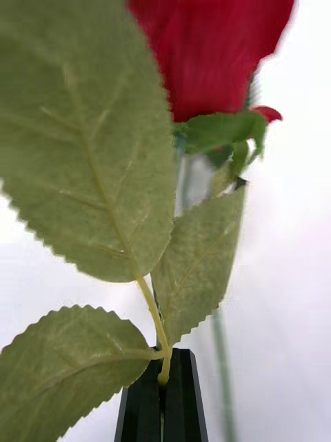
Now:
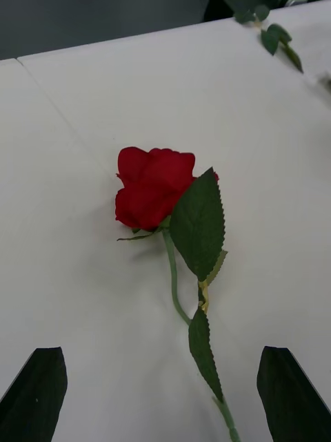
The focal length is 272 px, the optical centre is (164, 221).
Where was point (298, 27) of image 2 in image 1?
out of view
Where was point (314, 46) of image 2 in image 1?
out of view
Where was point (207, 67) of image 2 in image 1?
out of view
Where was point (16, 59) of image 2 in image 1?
out of view
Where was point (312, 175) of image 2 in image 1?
out of view
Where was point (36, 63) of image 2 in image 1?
out of view
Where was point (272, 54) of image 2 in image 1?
out of view
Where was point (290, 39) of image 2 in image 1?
out of view
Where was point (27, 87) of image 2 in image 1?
out of view
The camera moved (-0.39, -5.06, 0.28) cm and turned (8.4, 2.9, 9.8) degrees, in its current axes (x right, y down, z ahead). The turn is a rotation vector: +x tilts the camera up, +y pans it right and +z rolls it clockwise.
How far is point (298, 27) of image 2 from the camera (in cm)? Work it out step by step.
Same point in image 1: out of view, so can't triangulate
Depth: about 54.4 cm
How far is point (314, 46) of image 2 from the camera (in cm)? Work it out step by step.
Same point in image 1: out of view, so can't triangulate
Depth: about 53.0 cm
